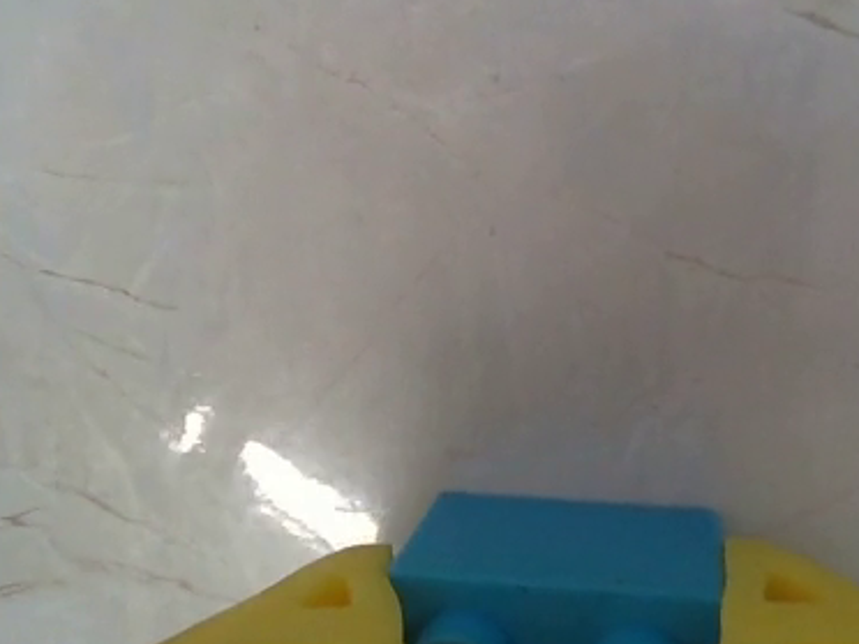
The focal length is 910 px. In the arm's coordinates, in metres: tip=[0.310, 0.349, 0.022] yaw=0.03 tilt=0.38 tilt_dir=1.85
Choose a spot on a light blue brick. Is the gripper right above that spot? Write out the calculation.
Light blue brick: at (557, 571)
Where the gripper would land: (560, 603)
Gap right in the image: about 0.001 m
Gap up in the image: about 0.008 m
Image right, in the arm's axes = (cos(yaw), sin(yaw)) = (cos(0.03), sin(0.03)) = (1.000, 0.030)
Image up, in the arm's axes = (-sin(yaw), cos(yaw)) = (-0.030, 1.000)
Move = gap right * image right + gap up * image up = 0.001 * (1.000, 0.030) + 0.008 * (-0.030, 1.000) = (0.001, 0.008) m
New position = tip + move = (0.310, 0.349) + (0.001, 0.008) = (0.311, 0.357) m
Length of the move = sqrt(0.001^2 + 0.008^2) = 0.008 m
Lined up (within 0.02 m)? 0.008 < 0.02, so yes
